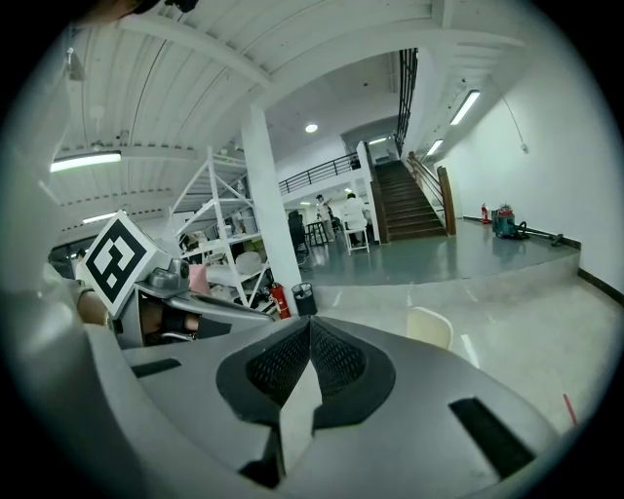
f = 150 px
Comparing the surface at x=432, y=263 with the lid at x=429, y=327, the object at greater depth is the surface at x=432, y=263.
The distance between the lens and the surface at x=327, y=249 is 3.48 m.
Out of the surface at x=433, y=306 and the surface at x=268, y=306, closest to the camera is the surface at x=433, y=306.
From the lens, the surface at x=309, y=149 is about 7.06 m away.
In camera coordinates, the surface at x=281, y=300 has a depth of 1.51 m.
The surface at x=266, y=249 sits 1.60 m from the camera.
